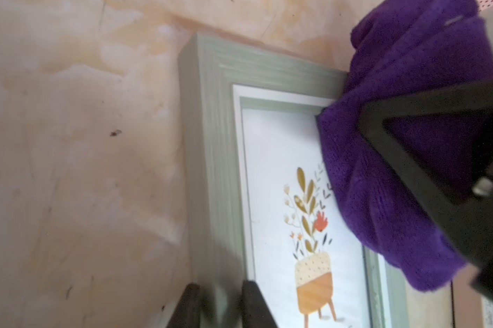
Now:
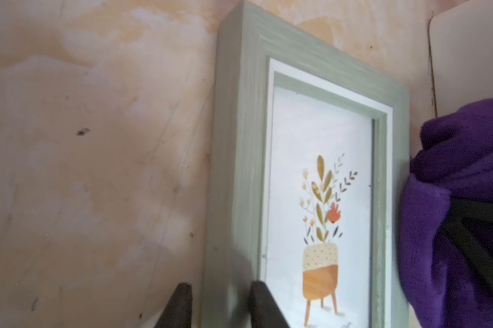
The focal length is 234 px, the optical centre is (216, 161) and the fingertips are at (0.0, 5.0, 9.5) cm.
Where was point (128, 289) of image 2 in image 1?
[152, 281]
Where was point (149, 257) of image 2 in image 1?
[171, 251]
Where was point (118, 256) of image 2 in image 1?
[144, 249]
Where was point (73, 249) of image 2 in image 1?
[104, 240]
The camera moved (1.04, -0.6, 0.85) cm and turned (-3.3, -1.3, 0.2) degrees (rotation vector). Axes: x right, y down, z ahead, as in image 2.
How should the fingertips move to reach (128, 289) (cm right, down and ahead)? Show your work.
Match in image 1: (152, 281)
Lens distortion: small
With the camera's turn undone = (152, 281) rotated by (3.3, 1.3, -0.2) degrees = (160, 264)
Disparity in x = 160 - 128 = 32 px
Pixels from centre = 160 - 216 = -56 px
Depth = (focal length × move right - pixels from centre × move ahead) / disparity = (234 × 1.04 - (-56) × 0.85) / 32 = (243.36 - (-47.6)) / 32 = 290.96 / 32 = 9.1 cm
Right of the camera ≈ -3.4 cm
Down from the camera ≈ 4.6 cm
Offset = (right, down, depth) - fingertips = (-3.4, 4.6, 9.1) - (0.0, 5.0, 9.5) = (-3.4, -0.4, -0.4) cm
Would closing now pinch that exact spot? maybe
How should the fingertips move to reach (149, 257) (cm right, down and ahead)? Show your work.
Match in image 1: (171, 251)
Lens distortion: small
With the camera's turn undone = (171, 251) rotated by (3.3, 1.3, -0.2) degrees = (178, 236)
Disparity in x = 178 - 149 = 29 px
Pixels from centre = 178 - 216 = -38 px
Depth = (focal length × move right - pixels from centre × move ahead) / disparity = (234 × 1.04 - (-38) × 0.85) / 29 = (243.36 - (-32.3)) / 29 = 275.66 / 29 = 9.5 cm
Right of the camera ≈ -2.7 cm
Down from the camera ≈ 3.6 cm
Offset = (right, down, depth) - fingertips = (-2.7, 3.6, 9.5) - (0.0, 5.0, 9.5) = (-2.7, -1.4, 0.0) cm
Would closing now pinch that exact spot? maybe
